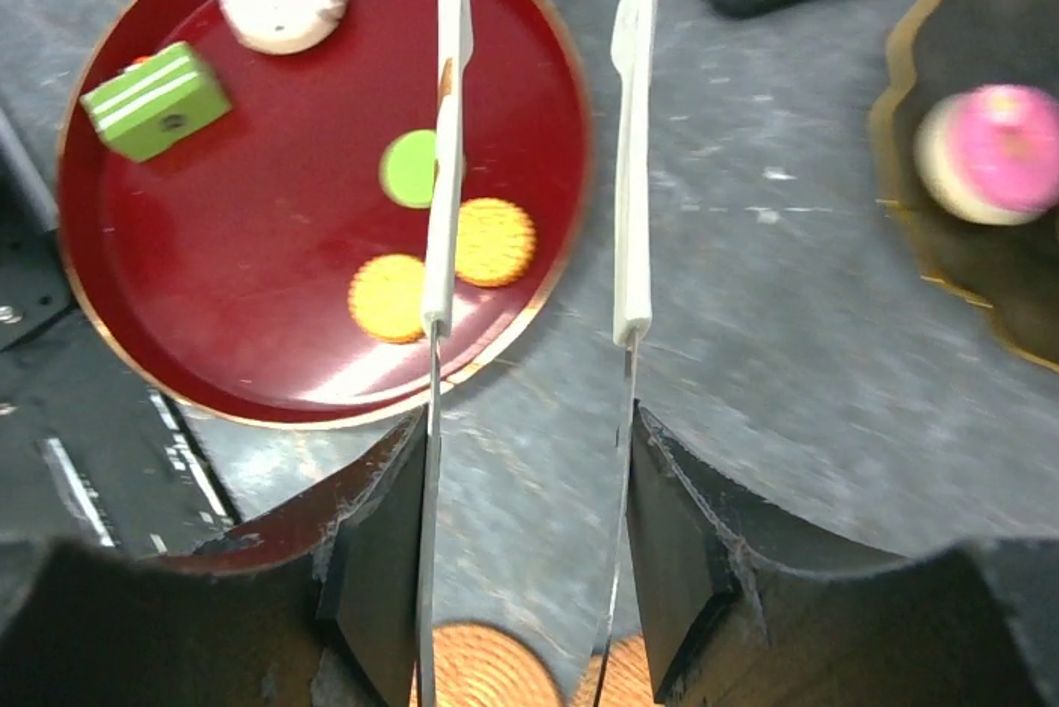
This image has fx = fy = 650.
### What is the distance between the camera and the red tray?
37.6 cm.

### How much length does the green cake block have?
7.2 cm.

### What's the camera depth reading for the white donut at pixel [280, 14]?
36.8 cm.

